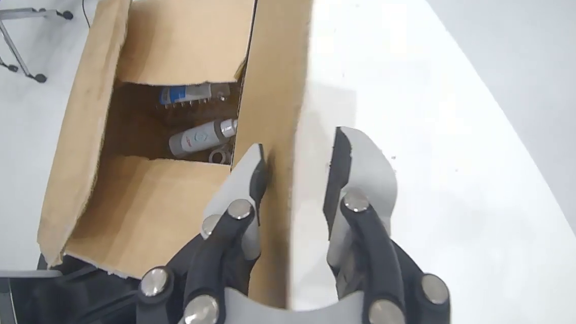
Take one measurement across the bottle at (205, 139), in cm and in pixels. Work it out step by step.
Physical size: about 3.6 cm
Edges: (200, 125), (208, 148)
Size in pixels = sqrt((208 - 200)^2 + (148 - 125)^2) = 24 px
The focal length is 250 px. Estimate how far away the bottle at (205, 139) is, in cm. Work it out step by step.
Distance = focal length * physical size / size in pixels = 250 * 3.6 / 24 = 37.5 cm
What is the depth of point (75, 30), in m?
1.54
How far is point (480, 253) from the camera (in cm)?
27.4
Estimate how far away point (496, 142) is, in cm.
28.9
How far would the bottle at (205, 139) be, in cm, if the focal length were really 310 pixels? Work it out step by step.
Distance = focal length * physical size / size in pixels = 310 * 3.6 / 24 = 46.5 cm
